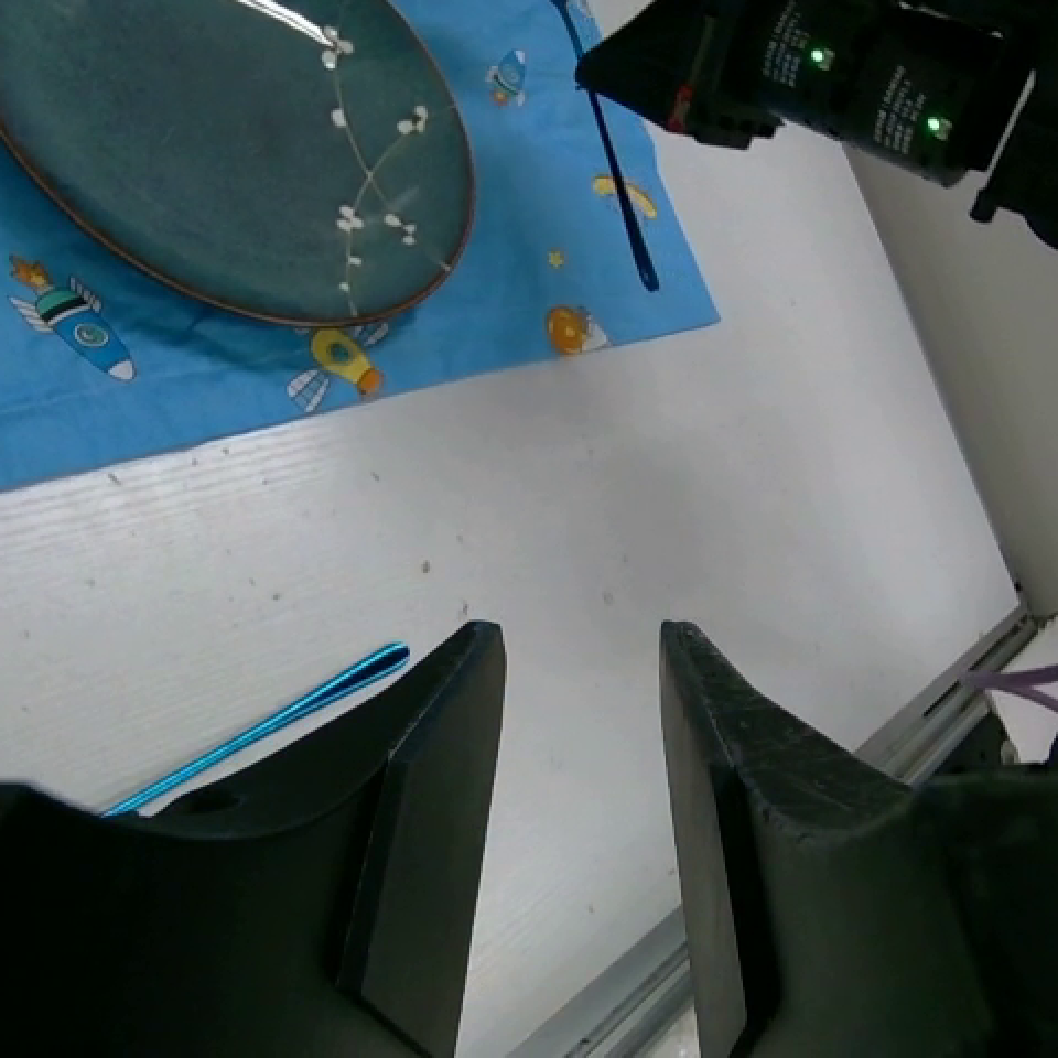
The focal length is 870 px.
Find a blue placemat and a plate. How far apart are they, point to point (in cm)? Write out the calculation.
Blue placemat: at (14, 402), depth ≈ 30.3 cm
Plate: at (267, 153), depth ≈ 38.6 cm
Offset across the image ≈ 13.8 cm
Depth offset = 38.6 - 30.3 = 8.3 cm
Total distance = sqrt(offset across the image^2 + depth offset^2) = sqrt(13.8^2 + 8.3^2) = 16.1 cm
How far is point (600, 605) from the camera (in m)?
0.46
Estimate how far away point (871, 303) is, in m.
0.75
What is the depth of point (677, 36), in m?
0.40
